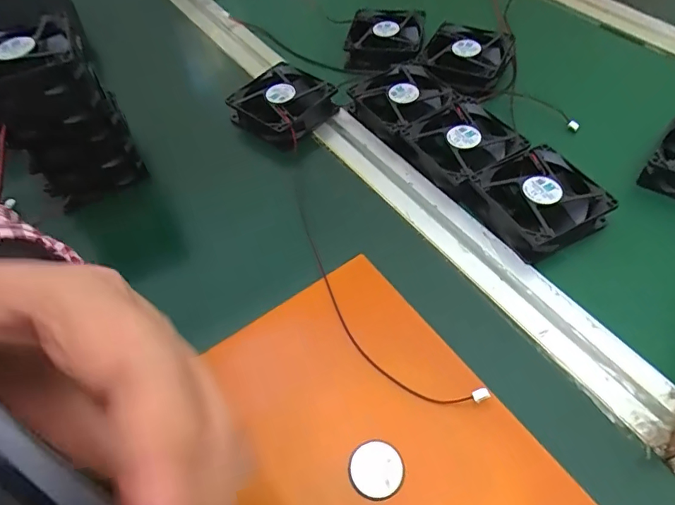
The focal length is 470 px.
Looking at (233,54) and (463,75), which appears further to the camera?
(233,54)

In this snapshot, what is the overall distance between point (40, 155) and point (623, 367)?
0.45 m

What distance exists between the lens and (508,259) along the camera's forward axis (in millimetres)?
351

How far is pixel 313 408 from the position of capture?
0.27 m

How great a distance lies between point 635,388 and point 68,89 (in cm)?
43.5

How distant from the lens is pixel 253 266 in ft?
2.15

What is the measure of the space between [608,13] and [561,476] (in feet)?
1.65

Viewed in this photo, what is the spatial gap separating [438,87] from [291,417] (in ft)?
1.08

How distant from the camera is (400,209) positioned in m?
0.39

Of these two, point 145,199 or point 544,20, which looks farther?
point 544,20

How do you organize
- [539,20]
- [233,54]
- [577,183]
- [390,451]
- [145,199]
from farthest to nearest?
[233,54]
[539,20]
[145,199]
[577,183]
[390,451]

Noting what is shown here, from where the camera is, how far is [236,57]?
0.63m

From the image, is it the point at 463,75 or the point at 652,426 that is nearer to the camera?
the point at 652,426

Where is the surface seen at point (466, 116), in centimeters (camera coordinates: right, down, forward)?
(11.4, -12.0, 41.5)

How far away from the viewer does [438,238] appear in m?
0.37

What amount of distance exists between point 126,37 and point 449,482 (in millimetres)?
602

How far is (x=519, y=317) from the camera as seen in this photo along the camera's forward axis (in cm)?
32.8

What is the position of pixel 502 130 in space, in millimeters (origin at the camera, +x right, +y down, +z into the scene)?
(141, -105, 403)

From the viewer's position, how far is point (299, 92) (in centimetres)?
44.8

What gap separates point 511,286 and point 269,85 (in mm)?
293

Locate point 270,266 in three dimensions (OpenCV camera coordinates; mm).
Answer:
(-93, 20, 655)

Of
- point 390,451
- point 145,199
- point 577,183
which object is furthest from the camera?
point 145,199

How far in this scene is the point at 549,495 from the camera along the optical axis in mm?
245
